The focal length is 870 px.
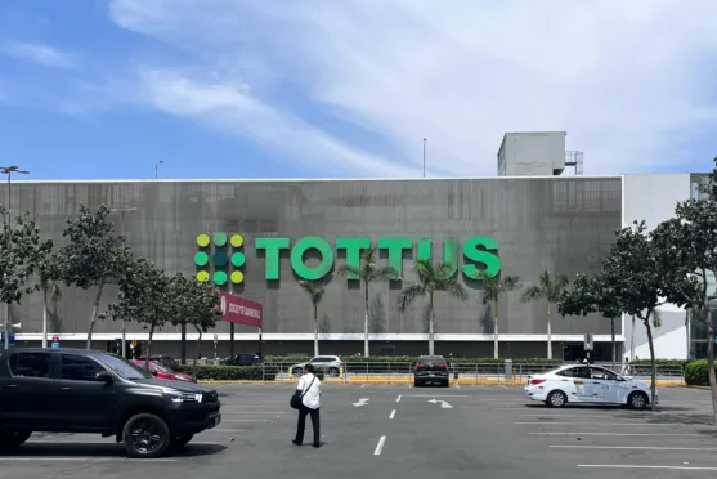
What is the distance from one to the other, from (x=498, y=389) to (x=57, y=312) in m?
42.0

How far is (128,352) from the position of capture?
228ft

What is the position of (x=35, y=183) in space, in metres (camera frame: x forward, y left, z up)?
(72.25, 26.72, 4.62)

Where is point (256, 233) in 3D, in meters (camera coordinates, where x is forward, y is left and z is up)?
(71.09, 8.31, 0.47)

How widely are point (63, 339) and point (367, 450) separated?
59.0m

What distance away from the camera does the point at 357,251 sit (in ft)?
229

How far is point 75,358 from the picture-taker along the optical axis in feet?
51.9

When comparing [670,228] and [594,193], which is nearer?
[670,228]

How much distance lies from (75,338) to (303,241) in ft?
65.6

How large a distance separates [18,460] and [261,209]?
5656 centimetres

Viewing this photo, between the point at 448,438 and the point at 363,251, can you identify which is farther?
the point at 363,251

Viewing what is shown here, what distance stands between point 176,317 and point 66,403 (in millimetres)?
31381

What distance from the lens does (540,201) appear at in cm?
6937

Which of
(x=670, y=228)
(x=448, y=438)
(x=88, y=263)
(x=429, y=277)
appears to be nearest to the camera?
(x=448, y=438)

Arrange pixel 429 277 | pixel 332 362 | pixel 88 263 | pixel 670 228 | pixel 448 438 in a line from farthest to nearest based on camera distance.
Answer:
pixel 429 277 > pixel 332 362 > pixel 88 263 > pixel 670 228 > pixel 448 438

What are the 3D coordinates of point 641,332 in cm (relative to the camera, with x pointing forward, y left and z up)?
(6978, -2294, -756)

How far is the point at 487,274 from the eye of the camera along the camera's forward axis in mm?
67265

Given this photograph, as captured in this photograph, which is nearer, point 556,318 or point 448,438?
point 448,438

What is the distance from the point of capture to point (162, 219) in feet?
235

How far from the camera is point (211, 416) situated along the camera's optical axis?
52.4 ft

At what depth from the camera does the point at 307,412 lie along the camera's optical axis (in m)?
17.1

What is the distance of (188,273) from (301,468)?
5784cm

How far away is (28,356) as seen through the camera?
15.9 m
